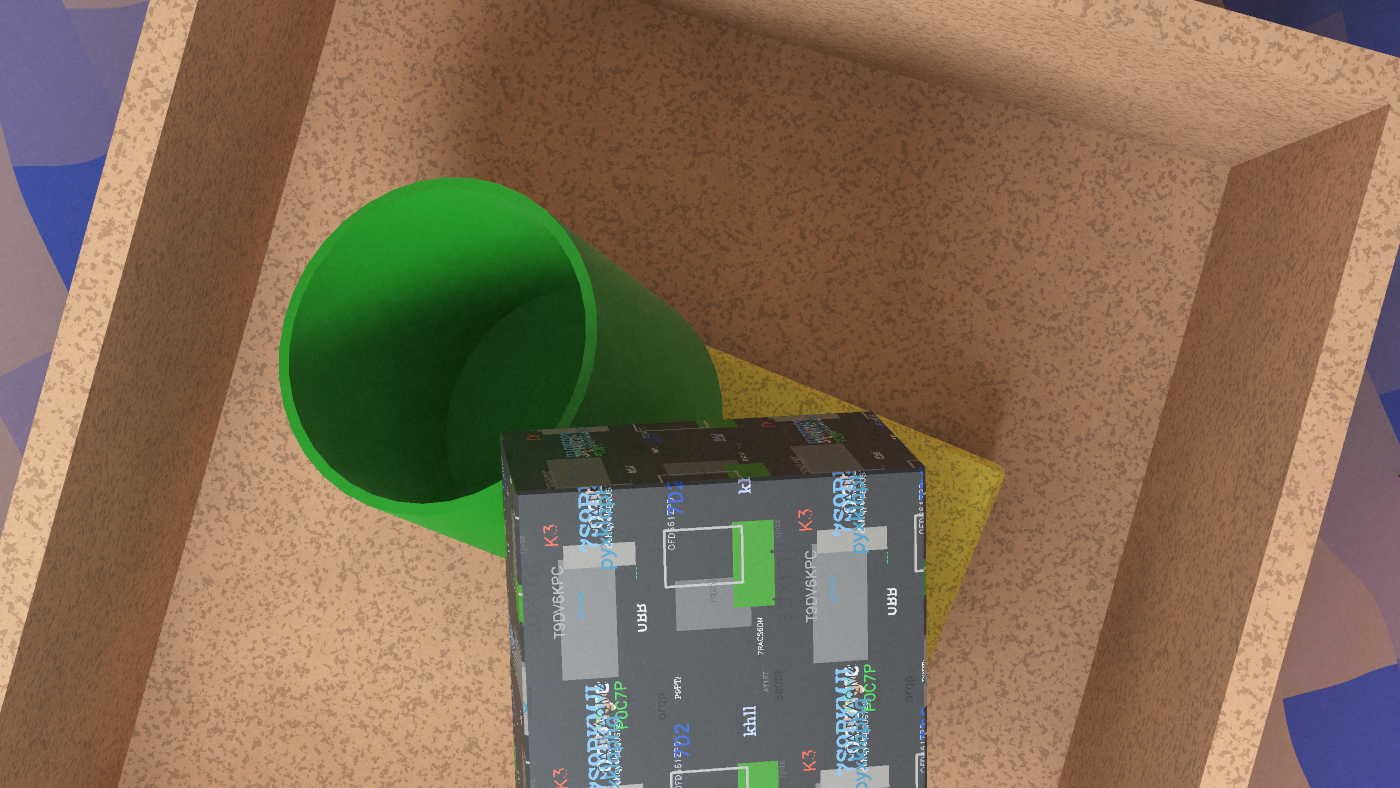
depth of the mug seen at column 470, row 350
A rough figure will do.
71 cm
depth of point column 625, row 415
A rough figure will do.
61 cm
depth of point column 1268, row 203
A rough figure will do.
66 cm
depth of point column 192, row 259
A rough figure will do.
63 cm
depth of point column 789, row 245
A rough figure will do.
73 cm
depth of point column 247, row 29
A rough figure will do.
62 cm
Using depth, how far is point column 456, row 286 from the mug seen at column 470, row 350? A rough figure will do.
4 cm
Compute the depth of point column 1031, row 382 in camera coordinates. A rough figure will do.
73 cm
